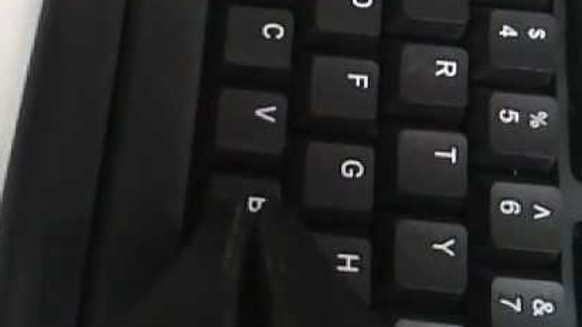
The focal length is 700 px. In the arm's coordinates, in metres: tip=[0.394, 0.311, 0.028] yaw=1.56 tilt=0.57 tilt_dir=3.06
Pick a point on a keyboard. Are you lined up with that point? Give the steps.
Keyboard: at (378, 7)
Where the gripper would land: (242, 282)
Offset right in the image ≈ 0.029 m
Offset up in the image ≈ 0.059 m
Image right, in the arm's axes = (cos(yaw), sin(yaw)) = (cos(1.56), sin(1.56)) = (0.011, 1.000)
Image up, in the arm's axes = (-sin(yaw), cos(yaw)) = (-1.000, 0.011)
Move = offset right * image right + offset up * image up = 0.029 * (0.011, 1.000) + 0.059 * (-1.000, 0.011) = (-0.059, 0.030) m
New position = tip + move = (0.394, 0.311) + (-0.059, 0.030) = (0.335, 0.341) m
Length of the move = sqrt((-0.059)^2 + 0.030^2) = 0.066 m
Lined up (within 0.02 m)? 0.066 >= 0.02, so no
